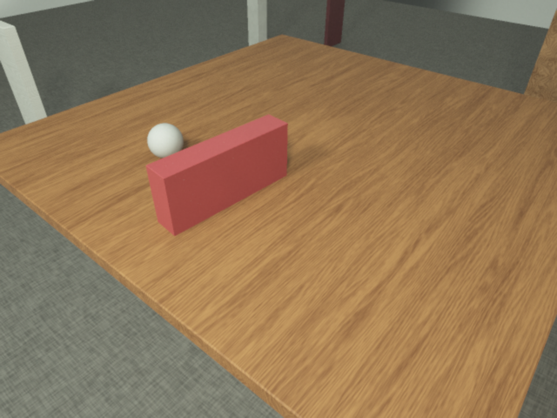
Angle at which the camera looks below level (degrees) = 38 degrees
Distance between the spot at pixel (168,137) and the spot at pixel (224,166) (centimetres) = 19.8 centimeters
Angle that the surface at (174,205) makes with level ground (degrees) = 90 degrees
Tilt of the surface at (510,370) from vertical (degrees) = 90 degrees
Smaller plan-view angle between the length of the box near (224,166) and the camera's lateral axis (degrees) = 44 degrees
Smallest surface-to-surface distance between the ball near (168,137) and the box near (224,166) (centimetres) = 13.7 centimeters
